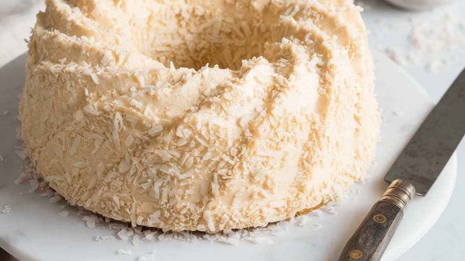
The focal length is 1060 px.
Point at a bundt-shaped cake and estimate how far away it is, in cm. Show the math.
Position in the image: (199, 91)
Edge pixels: (25, 91), (371, 91)
Size in pixels = 371 - 25 = 346 px
Real size ≈ 21.6 cm
Depth = focal length · real size / size in pixels = 1060 · 21.6 / 346 = 66.2 cm
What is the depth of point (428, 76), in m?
0.91
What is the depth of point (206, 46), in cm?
73.6
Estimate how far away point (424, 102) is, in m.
0.74
